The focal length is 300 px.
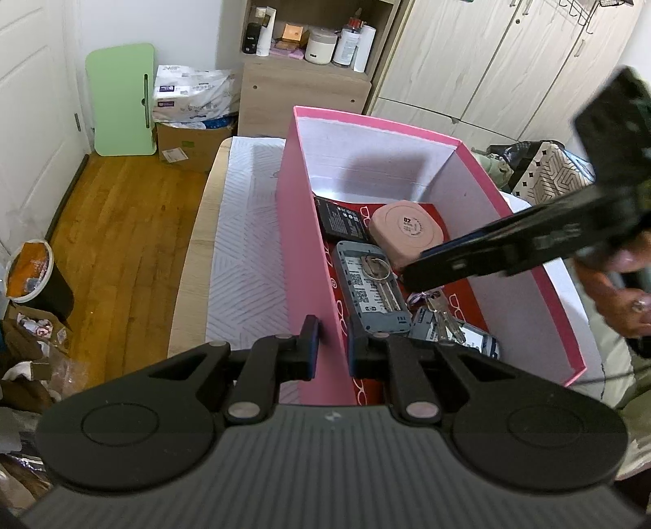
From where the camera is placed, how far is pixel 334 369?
137mm

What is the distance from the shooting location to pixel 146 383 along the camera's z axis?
0.061 m

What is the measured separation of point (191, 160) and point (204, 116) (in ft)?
0.746

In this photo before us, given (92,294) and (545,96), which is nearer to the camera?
(92,294)

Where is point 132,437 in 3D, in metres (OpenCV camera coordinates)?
(-0.041, 0.038, 0.044)

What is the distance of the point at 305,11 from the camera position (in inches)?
36.35

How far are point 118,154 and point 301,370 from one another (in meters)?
1.675

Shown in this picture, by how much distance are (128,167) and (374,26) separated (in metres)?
1.274

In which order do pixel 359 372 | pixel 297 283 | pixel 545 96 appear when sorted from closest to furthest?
pixel 359 372
pixel 297 283
pixel 545 96

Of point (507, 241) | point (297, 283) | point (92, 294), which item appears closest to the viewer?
point (507, 241)

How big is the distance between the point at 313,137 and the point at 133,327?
2.986ft

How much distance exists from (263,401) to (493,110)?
1.376m

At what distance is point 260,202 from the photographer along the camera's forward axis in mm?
323

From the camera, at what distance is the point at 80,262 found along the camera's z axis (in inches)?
34.92

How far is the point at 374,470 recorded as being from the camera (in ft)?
0.141

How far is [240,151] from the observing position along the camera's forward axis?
1.201ft

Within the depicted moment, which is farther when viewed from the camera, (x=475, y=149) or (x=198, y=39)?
(x=475, y=149)

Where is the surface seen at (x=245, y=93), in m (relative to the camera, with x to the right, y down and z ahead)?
(-0.306, -0.562, 0.945)

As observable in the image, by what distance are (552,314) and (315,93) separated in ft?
3.361

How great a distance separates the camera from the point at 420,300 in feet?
0.949

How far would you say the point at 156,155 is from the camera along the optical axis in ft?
4.285

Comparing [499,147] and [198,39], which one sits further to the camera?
[499,147]

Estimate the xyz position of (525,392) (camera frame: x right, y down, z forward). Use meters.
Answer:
(0.047, 0.034, 0.057)
